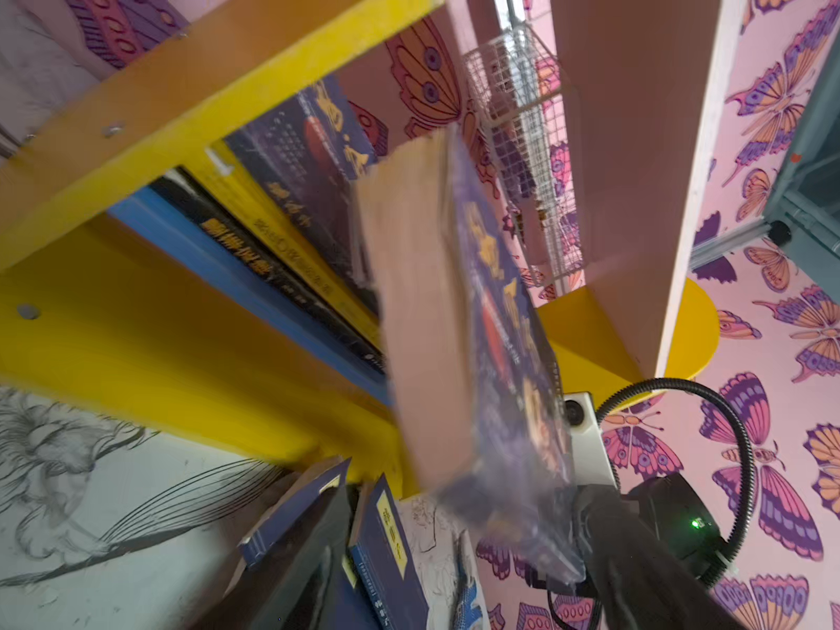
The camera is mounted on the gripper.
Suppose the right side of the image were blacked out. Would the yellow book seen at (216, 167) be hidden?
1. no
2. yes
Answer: 1
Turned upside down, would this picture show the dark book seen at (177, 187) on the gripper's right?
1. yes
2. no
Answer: 1
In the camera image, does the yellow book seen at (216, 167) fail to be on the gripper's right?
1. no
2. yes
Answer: 2
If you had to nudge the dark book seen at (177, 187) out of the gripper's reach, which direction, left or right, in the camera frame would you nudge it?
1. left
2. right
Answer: 1
